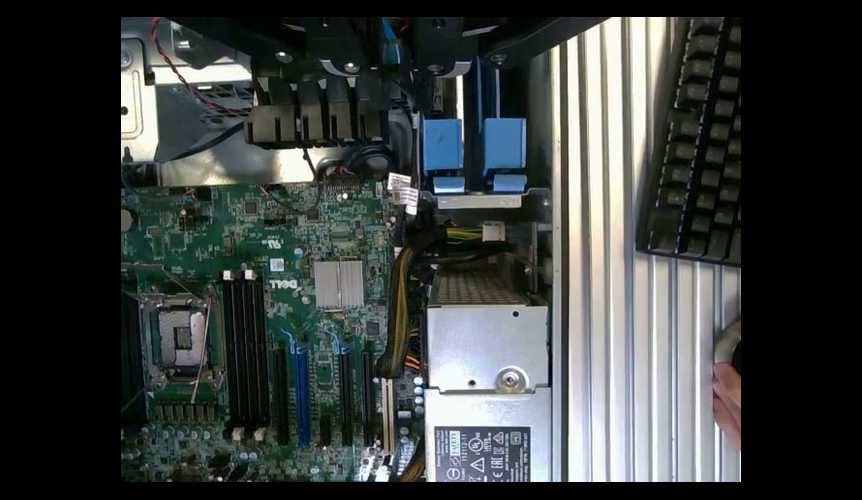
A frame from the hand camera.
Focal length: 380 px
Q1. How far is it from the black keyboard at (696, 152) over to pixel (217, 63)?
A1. 0.373 m

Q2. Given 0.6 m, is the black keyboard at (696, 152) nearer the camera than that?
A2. yes

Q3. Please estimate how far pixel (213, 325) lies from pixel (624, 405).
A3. 0.396 m

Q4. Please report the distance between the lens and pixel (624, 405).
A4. 0.363 m

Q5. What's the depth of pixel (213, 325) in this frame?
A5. 0.352 m

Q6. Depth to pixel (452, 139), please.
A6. 0.199 m

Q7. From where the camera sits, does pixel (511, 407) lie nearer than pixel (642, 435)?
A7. yes

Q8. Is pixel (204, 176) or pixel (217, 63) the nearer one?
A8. pixel (217, 63)

